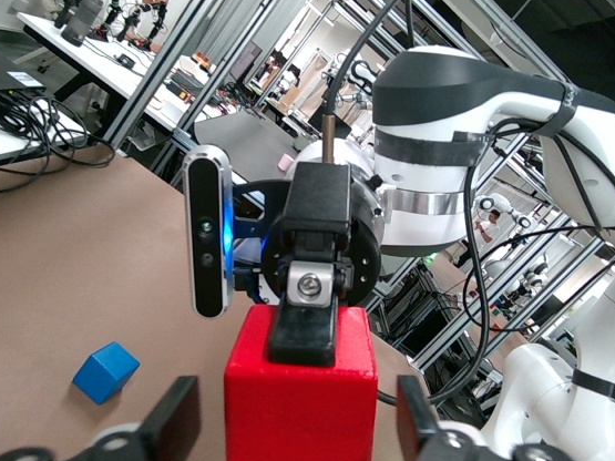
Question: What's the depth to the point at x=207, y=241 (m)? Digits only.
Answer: 0.233

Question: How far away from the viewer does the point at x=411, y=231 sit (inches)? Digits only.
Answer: 14.8

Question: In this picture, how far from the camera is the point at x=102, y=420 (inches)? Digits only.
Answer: 20.3

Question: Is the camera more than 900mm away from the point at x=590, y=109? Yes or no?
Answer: No

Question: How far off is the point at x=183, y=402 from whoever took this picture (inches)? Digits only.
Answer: 5.4

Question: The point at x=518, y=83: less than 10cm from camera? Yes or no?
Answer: No

